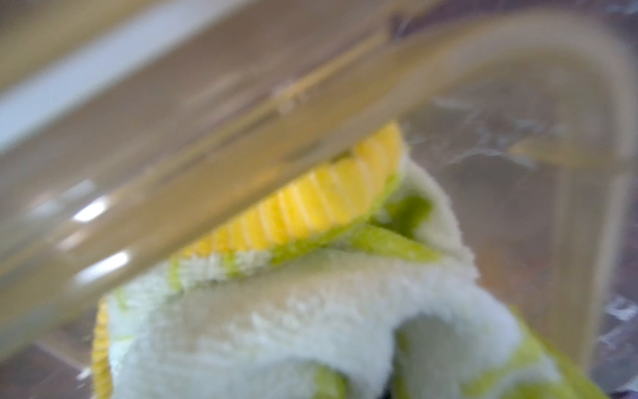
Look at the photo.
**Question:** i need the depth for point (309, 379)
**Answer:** 0.052 m

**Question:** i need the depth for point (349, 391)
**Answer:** 0.054 m

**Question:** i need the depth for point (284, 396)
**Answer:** 0.051 m

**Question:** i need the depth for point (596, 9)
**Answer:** 0.098 m

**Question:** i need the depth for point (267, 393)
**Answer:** 0.051 m

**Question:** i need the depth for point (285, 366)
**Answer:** 0.051 m

